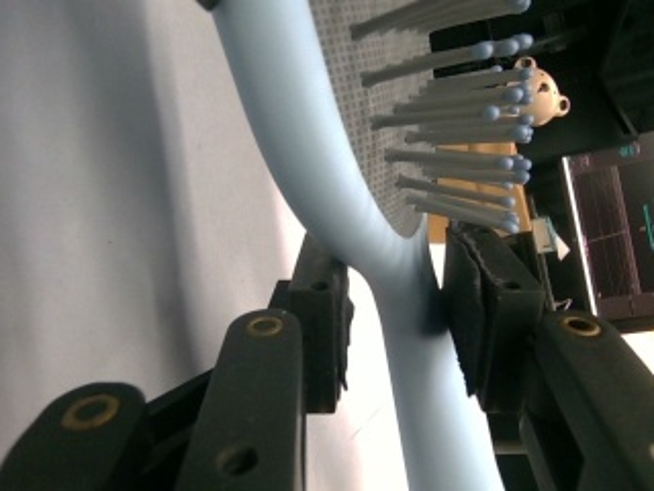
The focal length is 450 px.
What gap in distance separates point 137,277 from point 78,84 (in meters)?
0.042

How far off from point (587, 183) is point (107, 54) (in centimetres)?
175.3

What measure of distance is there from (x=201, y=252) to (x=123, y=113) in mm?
37

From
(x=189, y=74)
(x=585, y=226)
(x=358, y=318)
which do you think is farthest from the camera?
(x=585, y=226)

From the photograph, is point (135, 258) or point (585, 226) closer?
point (135, 258)

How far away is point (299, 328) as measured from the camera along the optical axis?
0.068 metres

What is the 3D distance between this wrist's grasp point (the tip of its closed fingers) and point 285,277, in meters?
0.050

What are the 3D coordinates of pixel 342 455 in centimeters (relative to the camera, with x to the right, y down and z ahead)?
(0.6, 7.6, 16.0)

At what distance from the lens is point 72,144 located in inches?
3.62

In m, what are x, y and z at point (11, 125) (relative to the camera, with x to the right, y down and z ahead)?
(-0.055, -0.021, 0.082)

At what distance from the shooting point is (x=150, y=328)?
0.326ft

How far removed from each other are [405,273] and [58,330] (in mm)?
64

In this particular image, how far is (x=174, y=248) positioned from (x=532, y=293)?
8.1 centimetres

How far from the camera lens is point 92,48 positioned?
100 millimetres

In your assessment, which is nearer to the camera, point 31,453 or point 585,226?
point 31,453

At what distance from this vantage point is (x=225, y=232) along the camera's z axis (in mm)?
128

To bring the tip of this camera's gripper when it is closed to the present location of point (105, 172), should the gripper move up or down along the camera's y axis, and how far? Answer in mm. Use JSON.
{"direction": "up", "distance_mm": 22}

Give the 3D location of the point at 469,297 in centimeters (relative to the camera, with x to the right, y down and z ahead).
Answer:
(2.6, 0.9, 7.8)

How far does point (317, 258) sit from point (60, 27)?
7.1 centimetres

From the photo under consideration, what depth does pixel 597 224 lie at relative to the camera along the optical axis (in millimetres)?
1524

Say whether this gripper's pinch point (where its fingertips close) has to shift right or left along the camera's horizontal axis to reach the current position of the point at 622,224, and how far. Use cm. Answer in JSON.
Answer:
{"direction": "right", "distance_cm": 103.5}

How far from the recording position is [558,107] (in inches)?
8.35

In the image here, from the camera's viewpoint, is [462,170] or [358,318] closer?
[462,170]

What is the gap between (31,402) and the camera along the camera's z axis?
0.251 ft

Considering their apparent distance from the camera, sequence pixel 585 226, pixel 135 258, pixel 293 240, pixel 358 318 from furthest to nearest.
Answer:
1. pixel 585 226
2. pixel 358 318
3. pixel 293 240
4. pixel 135 258

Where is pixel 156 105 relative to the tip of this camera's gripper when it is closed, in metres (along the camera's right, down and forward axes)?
(-0.060, -0.041, 0.002)

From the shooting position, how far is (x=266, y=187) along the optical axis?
151 mm
